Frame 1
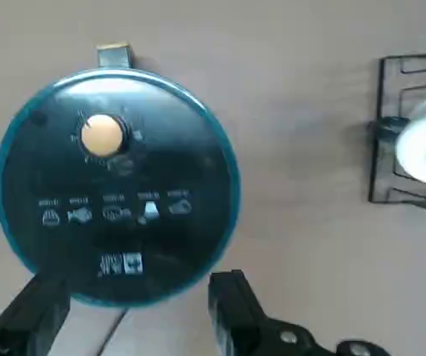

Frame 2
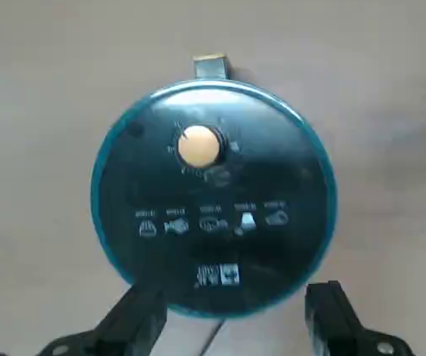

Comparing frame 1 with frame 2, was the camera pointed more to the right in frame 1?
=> Yes.
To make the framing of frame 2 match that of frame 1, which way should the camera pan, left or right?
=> Right.
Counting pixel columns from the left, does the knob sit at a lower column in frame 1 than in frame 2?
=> Yes.
